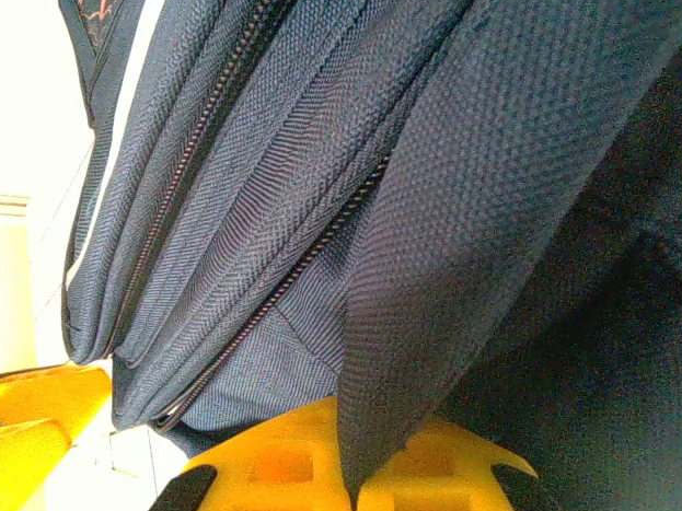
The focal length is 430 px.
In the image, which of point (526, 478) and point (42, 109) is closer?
point (526, 478)

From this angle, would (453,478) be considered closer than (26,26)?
Yes

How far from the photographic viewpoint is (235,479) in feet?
0.20

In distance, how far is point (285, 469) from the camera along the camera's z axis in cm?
7.1

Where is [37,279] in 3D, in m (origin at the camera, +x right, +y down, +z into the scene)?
(-0.463, 0.037, 0.653)

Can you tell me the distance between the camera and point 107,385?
220 mm

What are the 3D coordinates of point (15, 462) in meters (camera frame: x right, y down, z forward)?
(-0.115, 0.073, 0.150)

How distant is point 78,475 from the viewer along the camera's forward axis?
487mm

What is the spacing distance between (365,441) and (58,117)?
0.66 m

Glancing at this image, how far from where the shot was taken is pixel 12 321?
2.281ft

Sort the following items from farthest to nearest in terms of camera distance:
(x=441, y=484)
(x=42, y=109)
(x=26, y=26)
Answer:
(x=42, y=109) > (x=26, y=26) > (x=441, y=484)

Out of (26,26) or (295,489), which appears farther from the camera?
(26,26)

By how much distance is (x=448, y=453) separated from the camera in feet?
0.22

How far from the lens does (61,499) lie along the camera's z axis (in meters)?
0.54

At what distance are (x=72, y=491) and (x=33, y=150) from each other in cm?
48.1

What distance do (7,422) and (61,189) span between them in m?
0.43

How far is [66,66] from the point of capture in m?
0.52

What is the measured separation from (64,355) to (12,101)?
0.33 metres

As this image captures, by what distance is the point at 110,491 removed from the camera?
40.9 cm

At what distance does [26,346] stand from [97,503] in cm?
37.2

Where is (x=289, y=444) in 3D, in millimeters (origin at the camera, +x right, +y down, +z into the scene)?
(-8, 31, 70)

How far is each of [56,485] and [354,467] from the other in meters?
0.68

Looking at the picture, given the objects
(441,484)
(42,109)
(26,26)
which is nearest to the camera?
(441,484)
